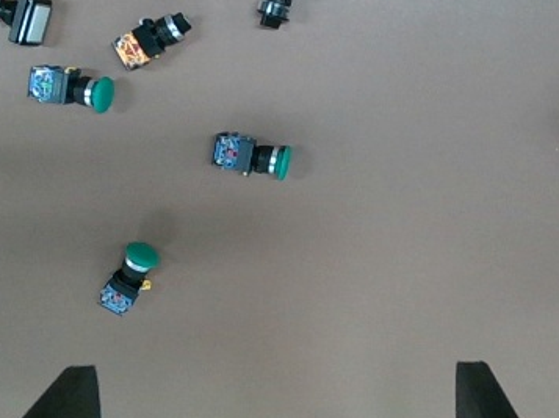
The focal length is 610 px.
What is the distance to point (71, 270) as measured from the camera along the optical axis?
71.0 centimetres

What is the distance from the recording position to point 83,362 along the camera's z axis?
745 millimetres

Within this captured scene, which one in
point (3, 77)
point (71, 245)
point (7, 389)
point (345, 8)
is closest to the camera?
point (345, 8)

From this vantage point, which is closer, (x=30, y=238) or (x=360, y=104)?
(x=360, y=104)

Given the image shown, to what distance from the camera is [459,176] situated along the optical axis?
2.130 ft

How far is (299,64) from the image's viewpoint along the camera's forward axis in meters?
0.624

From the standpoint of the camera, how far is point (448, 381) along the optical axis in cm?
72.3

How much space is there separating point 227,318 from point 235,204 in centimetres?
13.8

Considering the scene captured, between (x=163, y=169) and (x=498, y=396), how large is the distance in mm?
570

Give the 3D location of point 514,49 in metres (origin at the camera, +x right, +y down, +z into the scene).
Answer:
(0.245, -0.166, 0.605)

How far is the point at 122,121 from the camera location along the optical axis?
65.4 cm

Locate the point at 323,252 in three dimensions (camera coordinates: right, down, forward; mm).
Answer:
(50, 48, 685)

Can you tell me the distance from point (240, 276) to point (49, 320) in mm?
230

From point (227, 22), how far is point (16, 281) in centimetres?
38.1

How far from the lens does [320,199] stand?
0.667m

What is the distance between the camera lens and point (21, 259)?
2.328 feet

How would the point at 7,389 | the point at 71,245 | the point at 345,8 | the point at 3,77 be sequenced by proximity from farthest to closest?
the point at 7,389 → the point at 71,245 → the point at 3,77 → the point at 345,8

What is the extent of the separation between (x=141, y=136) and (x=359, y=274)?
0.933ft

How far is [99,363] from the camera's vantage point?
0.744 meters

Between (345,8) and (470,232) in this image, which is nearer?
(345,8)

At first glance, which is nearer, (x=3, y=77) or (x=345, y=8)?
(x=345, y=8)

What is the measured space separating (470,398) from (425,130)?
20.76 inches

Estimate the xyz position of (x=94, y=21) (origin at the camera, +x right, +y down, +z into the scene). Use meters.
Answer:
(-0.191, -0.195, 0.624)
